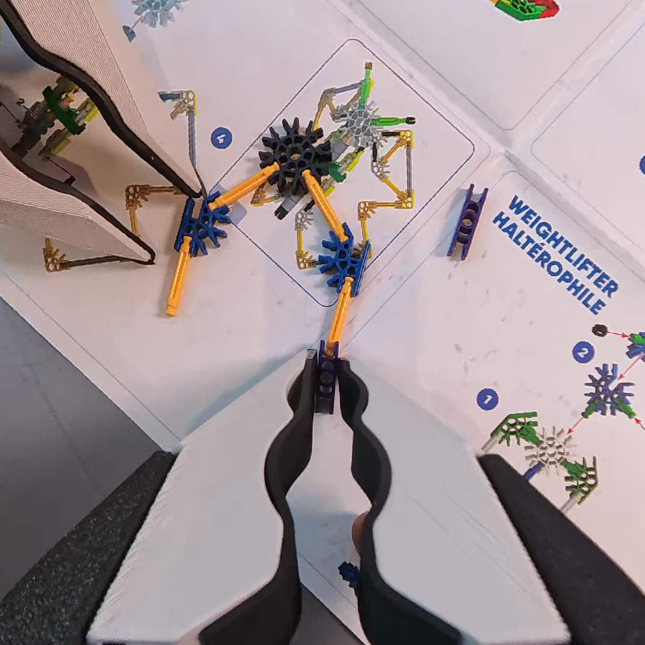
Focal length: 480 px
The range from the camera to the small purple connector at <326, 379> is 6 in.
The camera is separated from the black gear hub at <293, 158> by 7 in.
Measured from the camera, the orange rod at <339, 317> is 6 in away.
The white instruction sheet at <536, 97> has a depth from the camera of 7 in.
